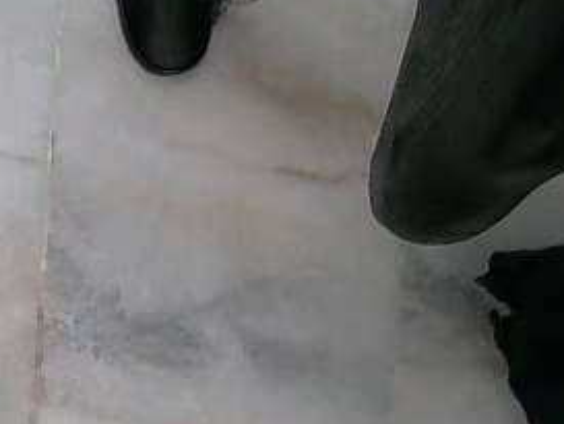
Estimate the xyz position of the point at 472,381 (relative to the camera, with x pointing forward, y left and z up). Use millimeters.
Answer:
(672, -146, -134)

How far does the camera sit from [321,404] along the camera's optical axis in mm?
643

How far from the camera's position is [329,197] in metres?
0.646

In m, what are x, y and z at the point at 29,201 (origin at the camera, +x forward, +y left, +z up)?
(0.596, 0.186, 0.009)

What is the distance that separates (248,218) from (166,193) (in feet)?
0.214

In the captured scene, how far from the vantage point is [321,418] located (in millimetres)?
643

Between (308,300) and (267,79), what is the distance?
0.169 metres

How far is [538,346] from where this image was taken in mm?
569

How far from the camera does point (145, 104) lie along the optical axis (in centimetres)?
61.5

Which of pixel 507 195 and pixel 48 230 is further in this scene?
pixel 48 230

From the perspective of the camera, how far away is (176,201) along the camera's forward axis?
24.41 inches

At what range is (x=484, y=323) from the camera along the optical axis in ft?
2.207

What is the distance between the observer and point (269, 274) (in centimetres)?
63.5

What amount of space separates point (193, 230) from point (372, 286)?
0.145m

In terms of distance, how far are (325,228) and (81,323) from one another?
0.198 meters

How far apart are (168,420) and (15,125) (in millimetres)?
250

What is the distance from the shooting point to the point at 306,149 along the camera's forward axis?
2.108 ft

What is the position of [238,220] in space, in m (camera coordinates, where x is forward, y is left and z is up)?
(0.630, 0.034, -0.007)

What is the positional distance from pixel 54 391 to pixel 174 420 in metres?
0.094

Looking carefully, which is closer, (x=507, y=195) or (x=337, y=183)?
(x=507, y=195)

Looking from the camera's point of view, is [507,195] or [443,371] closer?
[507,195]
